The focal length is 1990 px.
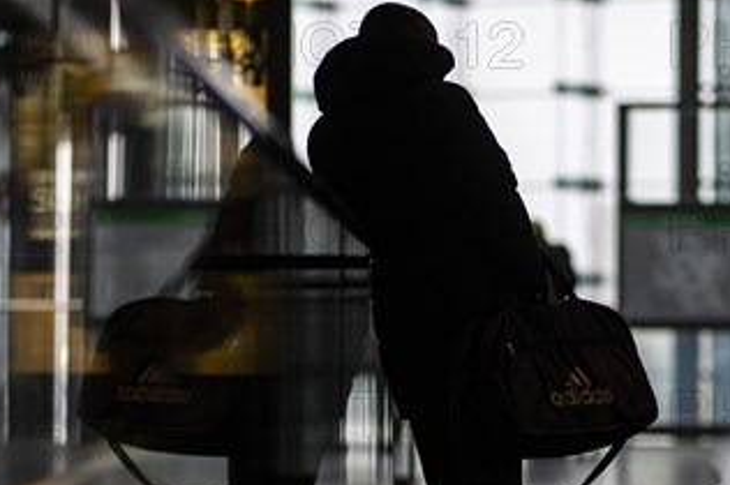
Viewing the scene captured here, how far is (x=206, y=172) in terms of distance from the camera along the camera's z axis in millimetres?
2468

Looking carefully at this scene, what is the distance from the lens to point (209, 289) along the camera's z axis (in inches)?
98.9

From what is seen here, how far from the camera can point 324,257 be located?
382 cm

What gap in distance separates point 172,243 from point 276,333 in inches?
30.7

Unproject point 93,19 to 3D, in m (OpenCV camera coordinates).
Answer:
(-0.26, -0.21, 1.89)

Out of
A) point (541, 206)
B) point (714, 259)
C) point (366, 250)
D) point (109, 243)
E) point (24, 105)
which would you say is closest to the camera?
point (24, 105)

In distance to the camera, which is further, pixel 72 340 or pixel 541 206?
pixel 541 206

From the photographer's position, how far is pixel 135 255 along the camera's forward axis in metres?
2.15

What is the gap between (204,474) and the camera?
2.57m

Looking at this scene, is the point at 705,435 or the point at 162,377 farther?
the point at 705,435

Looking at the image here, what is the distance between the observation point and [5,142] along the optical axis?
1.65m

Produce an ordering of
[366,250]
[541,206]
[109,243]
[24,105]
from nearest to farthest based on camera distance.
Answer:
[24,105], [109,243], [366,250], [541,206]

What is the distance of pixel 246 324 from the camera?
2793 mm

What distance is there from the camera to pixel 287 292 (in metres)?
3.26

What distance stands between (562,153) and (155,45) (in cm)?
2435

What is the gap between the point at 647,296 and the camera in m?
14.1

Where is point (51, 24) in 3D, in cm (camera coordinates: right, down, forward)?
(-28, -19, 177)

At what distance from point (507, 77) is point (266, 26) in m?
20.1

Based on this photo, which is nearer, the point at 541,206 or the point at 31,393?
the point at 31,393

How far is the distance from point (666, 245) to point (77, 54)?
1246 cm

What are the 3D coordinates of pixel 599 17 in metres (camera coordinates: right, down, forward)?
(3.01, -2.89, 25.49)

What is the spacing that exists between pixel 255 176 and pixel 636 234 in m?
11.4

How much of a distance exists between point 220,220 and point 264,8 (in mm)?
3760
